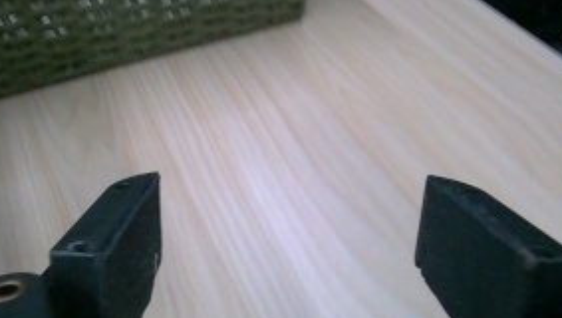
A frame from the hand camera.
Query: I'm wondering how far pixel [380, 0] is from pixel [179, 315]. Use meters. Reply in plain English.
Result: The real-world distance between pixel [179, 315] and pixel [380, 0] is approximately 0.316m.
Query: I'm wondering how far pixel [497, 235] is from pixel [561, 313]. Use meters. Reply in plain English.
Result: The real-world distance between pixel [561, 313] and pixel [497, 235] is approximately 0.014m.
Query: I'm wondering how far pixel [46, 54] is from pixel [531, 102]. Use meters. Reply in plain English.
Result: The real-world distance between pixel [531, 102] and pixel [46, 54] is approximately 0.334m.
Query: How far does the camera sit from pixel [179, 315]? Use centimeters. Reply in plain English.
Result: Pixel [179, 315] has a depth from the camera of 20.2cm.
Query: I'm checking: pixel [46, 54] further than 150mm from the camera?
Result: Yes.
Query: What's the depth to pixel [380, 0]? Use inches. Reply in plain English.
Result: The depth of pixel [380, 0] is 15.4in.
